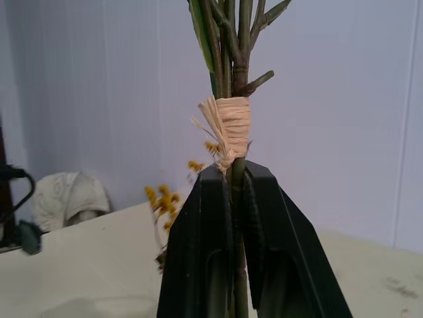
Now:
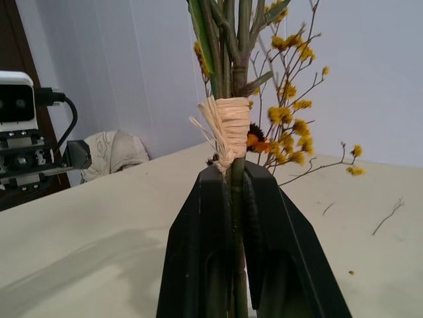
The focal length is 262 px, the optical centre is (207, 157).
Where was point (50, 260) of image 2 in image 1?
out of view
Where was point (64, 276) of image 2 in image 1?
out of view
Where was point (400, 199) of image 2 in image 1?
[341, 269]
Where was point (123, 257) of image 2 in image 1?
out of view
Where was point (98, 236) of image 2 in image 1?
[42, 307]
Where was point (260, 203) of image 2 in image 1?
on the gripper
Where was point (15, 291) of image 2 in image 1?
out of view
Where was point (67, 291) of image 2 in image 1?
out of view
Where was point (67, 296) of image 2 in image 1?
out of view
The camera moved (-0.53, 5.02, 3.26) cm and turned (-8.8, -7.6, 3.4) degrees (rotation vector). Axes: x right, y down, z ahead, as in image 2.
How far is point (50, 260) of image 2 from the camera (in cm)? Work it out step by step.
In image 1: out of view, so can't triangulate
Estimated depth ≈ 39.4 cm
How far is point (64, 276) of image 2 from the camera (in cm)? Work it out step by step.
In image 1: out of view, so can't triangulate
Estimated depth ≈ 36.0 cm
